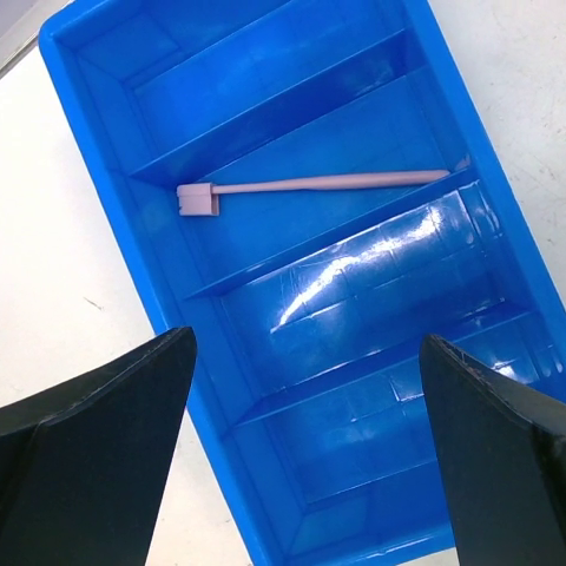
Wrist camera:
Measured at the fingertips, my distance to the blue bin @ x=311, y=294 is 6.7 inches.
